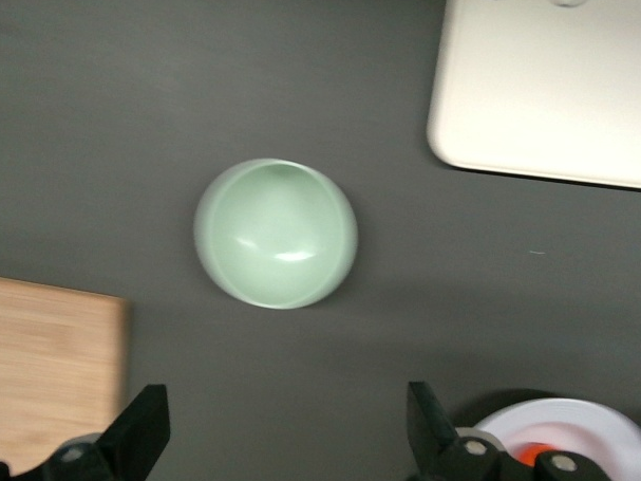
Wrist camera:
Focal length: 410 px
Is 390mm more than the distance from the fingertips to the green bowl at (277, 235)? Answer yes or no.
yes
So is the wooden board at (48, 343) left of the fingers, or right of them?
left
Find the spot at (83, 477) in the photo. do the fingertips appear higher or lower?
higher
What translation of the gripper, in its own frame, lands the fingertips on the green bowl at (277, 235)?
28mm to the left; 60mm up; 261mm forward
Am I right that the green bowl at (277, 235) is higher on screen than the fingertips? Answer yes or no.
yes
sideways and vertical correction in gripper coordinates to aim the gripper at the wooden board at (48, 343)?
280mm to the left; 57mm down
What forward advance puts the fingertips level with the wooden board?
approximately 272mm
